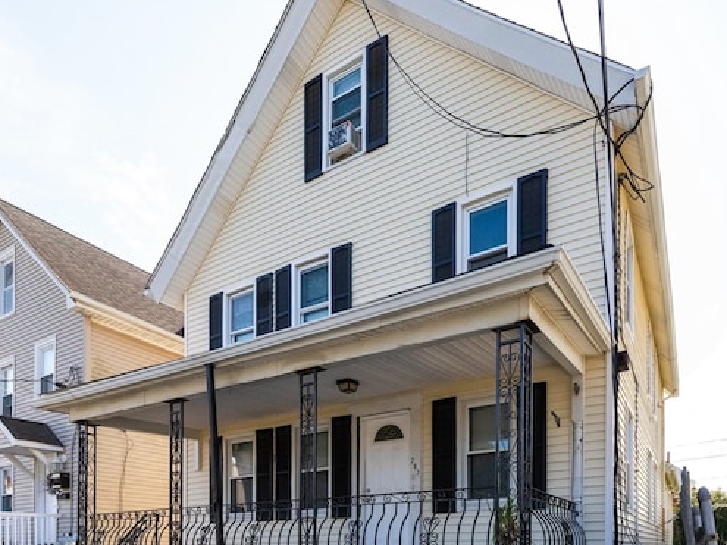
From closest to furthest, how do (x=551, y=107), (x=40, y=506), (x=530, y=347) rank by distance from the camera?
1. (x=530, y=347)
2. (x=551, y=107)
3. (x=40, y=506)

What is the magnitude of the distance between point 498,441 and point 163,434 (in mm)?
7100

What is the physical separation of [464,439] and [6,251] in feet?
45.4

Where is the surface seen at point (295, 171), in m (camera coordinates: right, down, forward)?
(-1.04, -1.56, 11.64)

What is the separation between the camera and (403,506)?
362 inches

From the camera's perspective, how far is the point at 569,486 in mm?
7831

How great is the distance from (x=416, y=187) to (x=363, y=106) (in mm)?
1700

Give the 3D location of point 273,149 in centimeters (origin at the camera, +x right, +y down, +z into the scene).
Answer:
(-143, -197, 1207)

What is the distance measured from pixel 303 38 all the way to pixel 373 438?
19.8 feet

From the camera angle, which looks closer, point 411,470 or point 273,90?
point 411,470

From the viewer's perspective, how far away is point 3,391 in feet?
58.4

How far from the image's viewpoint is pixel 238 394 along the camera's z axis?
9.24 meters

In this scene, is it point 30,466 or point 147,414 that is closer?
point 147,414

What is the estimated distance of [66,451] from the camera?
51.4ft

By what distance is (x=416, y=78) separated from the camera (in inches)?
403

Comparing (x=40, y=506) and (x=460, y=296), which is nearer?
(x=460, y=296)

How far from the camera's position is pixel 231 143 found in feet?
39.2

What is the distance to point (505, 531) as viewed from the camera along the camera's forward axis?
5.83 metres

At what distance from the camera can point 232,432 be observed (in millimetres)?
11633

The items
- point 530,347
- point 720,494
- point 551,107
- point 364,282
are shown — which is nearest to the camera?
point 530,347

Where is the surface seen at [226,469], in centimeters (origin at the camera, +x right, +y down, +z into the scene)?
(-209, 302, 1174)

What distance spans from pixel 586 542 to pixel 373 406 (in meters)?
3.15

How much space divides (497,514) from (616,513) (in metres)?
2.46
